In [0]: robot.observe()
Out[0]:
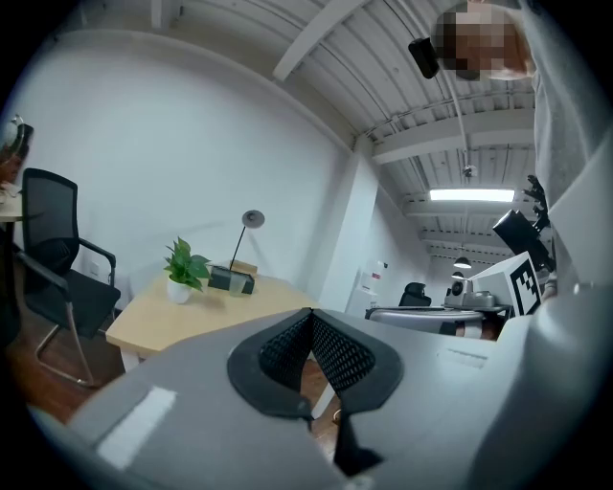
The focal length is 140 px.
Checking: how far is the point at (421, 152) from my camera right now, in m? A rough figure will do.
Close to 1.30 m.
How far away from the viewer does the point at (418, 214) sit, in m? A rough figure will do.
The point at (418, 214) sits about 2.81 m away.
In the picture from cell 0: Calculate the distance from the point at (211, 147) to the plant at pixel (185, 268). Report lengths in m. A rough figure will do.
My estimate is 1.10 m.
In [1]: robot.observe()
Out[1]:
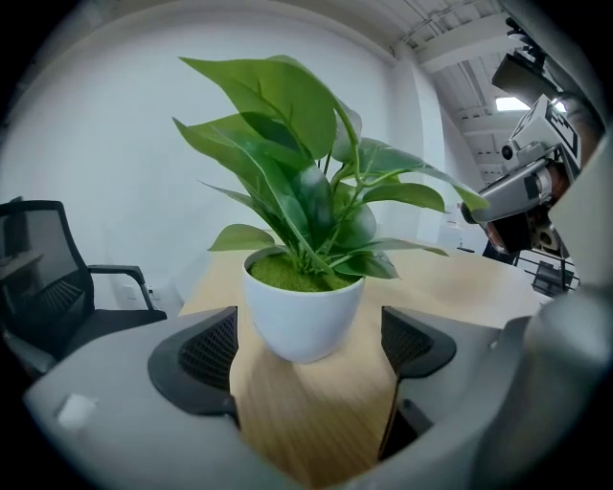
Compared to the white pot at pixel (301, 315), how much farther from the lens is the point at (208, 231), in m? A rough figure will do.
0.60 m behind.
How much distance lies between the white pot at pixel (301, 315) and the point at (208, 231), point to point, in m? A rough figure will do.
Just about 0.81 m.
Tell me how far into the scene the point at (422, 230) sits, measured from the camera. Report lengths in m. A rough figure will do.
Around 1.08 m.
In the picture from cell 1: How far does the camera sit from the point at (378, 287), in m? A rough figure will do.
0.23 m or so.
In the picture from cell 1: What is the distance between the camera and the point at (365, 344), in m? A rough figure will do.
Close to 0.12 m.
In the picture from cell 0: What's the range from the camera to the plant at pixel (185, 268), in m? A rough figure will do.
0.38 m from the camera.
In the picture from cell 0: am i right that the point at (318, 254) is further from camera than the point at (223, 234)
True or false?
true
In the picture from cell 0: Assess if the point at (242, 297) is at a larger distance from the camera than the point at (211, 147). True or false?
false
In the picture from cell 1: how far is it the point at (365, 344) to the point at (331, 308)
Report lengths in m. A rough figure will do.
roughly 0.09 m
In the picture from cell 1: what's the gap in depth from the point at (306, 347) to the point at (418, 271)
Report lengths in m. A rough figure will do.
Close to 0.21 m.
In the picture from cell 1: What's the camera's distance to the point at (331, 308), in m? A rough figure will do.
0.08 m.
